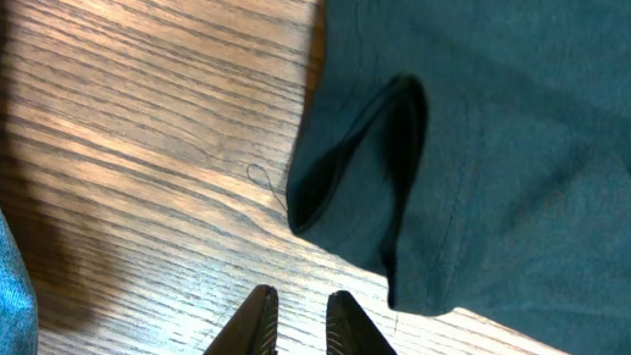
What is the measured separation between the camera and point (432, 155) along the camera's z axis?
15.0 centimetres

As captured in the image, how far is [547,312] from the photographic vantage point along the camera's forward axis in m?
0.166

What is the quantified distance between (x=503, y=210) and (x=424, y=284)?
4.2cm

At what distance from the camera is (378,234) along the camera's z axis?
15.5 cm

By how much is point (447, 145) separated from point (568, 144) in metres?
0.047

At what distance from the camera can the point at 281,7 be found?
13.9cm

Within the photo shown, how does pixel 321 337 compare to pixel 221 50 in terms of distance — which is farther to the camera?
pixel 321 337

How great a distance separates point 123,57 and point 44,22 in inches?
1.19

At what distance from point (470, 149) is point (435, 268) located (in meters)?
0.048

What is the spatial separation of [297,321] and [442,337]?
0.199ft

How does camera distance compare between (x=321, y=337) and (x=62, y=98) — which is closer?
(x=62, y=98)

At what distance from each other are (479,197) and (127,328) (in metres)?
0.149

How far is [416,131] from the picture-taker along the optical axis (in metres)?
0.148

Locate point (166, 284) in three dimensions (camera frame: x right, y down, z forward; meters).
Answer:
(-0.059, 0.043, 0.157)

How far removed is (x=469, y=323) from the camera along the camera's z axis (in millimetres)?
166

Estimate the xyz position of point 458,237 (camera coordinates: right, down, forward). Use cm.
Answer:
(5.5, 2.3, 15.5)

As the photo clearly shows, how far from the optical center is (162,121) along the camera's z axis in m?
0.145

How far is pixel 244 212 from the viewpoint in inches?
6.02

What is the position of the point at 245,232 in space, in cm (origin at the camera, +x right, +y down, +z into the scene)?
(-2.7, 2.1, 15.4)

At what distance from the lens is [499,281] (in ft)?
0.524
